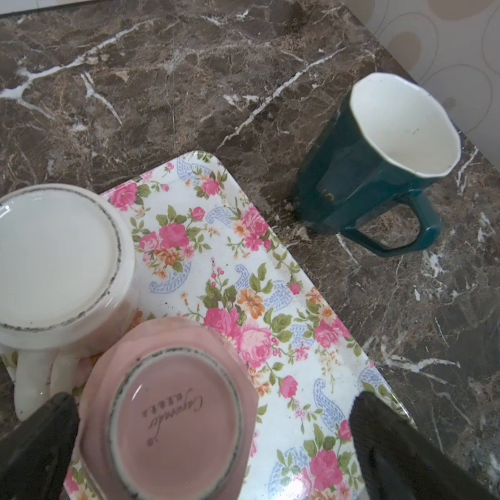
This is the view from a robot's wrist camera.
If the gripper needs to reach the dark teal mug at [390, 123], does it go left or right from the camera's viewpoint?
Right
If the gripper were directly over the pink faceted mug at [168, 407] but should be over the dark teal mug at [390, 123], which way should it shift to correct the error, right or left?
Right
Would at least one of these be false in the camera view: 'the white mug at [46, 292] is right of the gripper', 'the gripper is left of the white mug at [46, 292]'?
Yes
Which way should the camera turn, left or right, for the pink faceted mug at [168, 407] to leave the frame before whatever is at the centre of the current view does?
Right
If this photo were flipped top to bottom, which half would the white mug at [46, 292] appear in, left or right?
Left
